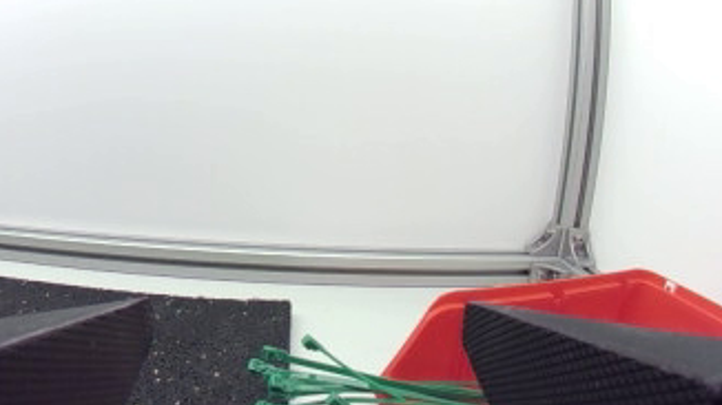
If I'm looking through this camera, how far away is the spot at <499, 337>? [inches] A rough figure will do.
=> About 3 in.
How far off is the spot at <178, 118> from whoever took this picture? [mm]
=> About 589 mm.
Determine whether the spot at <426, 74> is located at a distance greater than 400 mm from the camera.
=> Yes.
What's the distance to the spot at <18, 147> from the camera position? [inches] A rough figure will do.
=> About 22 in.
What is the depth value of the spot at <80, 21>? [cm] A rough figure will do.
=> About 54 cm.
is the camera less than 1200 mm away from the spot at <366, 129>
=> Yes.
